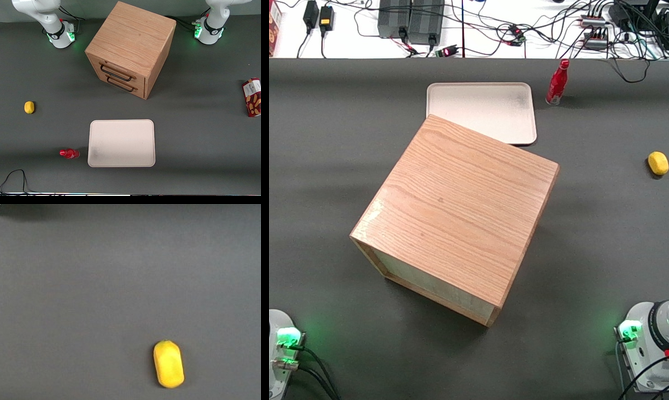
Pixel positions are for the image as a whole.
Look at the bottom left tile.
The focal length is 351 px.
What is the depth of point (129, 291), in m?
0.608
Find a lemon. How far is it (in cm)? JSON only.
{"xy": [169, 363], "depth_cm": 57.7}
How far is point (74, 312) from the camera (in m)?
0.612
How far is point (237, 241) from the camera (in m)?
0.598
